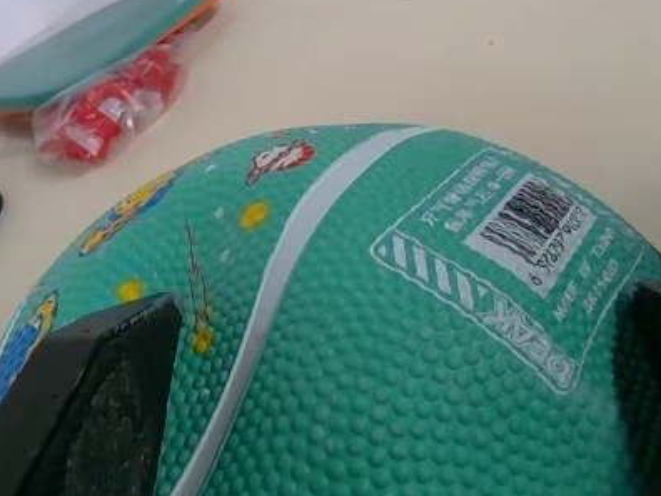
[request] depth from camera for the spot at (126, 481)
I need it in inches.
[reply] 3.1 inches
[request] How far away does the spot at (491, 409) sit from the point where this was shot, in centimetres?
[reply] 8.4 centimetres
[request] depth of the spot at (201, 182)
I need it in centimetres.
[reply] 12.5 centimetres
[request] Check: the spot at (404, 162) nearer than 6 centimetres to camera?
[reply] no
